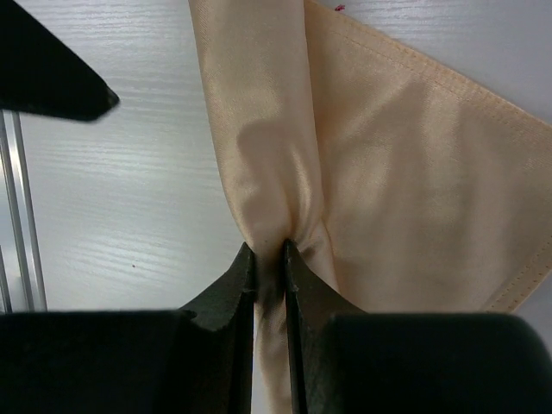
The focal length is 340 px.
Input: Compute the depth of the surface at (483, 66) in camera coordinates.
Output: 11.6 centimetres
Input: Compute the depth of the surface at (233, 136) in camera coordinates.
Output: 12.9 centimetres
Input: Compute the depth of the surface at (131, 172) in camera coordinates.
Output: 19.2 centimetres
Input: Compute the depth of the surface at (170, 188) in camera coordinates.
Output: 18.3 centimetres
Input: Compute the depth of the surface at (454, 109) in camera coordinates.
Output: 12.2 centimetres
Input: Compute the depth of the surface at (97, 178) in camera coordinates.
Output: 20.4 centimetres
